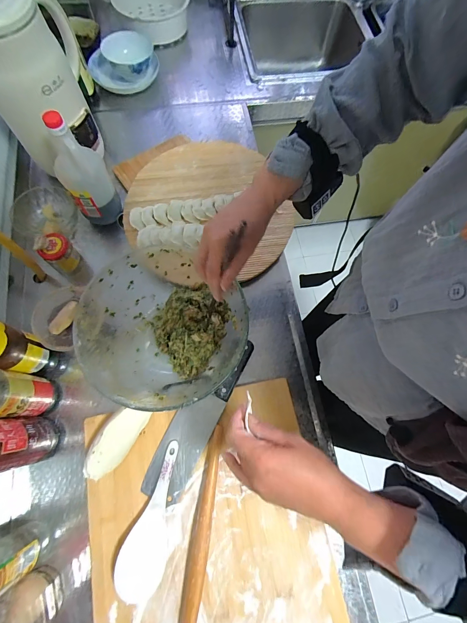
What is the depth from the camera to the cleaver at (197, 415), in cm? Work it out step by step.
Edges: (249, 339), (169, 504)
Physical size across the view ≈ 30.9 cm
Size in the image = √((249 - 169)² + (504 - 339)²) = 183 px
Focal length ≈ 290 px
Depth = focal length · physical size / size in the image = 290 · 30.9 / 183 = 49.0 cm
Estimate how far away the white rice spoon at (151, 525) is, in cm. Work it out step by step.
Edges: (178, 443), (125, 603)
Physical size across the view ≈ 25.5 cm
Size in the image = √((178 - 125)² + (603 - 443)²) = 169 px
Depth = focal length · physical size / size in the image = 290 · 25.5 / 169 = 43.8 cm
